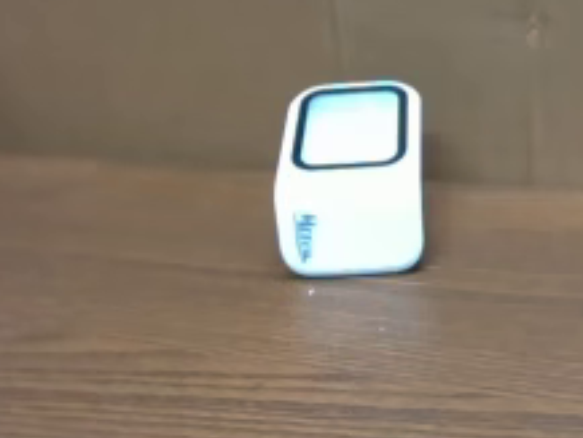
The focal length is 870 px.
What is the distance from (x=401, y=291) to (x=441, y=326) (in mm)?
48

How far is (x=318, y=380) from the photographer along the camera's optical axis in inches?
17.60

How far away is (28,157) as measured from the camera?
2.761 ft

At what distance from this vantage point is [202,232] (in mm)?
635

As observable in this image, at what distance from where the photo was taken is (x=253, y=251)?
23.45 inches

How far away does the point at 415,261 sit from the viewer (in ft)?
1.734

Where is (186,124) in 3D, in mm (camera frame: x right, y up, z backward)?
(-85, 80, -766)

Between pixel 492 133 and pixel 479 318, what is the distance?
203 mm

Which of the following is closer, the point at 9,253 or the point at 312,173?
the point at 312,173

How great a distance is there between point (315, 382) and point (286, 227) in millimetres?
120

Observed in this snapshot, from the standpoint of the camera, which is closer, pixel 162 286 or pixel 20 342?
pixel 20 342

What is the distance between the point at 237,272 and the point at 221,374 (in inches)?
4.45

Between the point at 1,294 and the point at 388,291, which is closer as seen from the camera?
the point at 388,291

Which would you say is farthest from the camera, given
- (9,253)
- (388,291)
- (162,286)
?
(9,253)

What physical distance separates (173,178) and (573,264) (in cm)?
35.5

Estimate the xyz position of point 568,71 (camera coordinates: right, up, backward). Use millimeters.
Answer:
(194, 103, -587)

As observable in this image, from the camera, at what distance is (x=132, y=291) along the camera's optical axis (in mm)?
567

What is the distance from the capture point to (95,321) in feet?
1.774

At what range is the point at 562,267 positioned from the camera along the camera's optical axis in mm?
513

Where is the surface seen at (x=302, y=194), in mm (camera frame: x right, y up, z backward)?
(9, 14, -529)

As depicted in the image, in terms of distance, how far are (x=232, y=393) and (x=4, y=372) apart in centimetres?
13.6

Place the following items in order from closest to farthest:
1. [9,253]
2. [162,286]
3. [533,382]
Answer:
[533,382]
[162,286]
[9,253]

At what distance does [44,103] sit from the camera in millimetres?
835
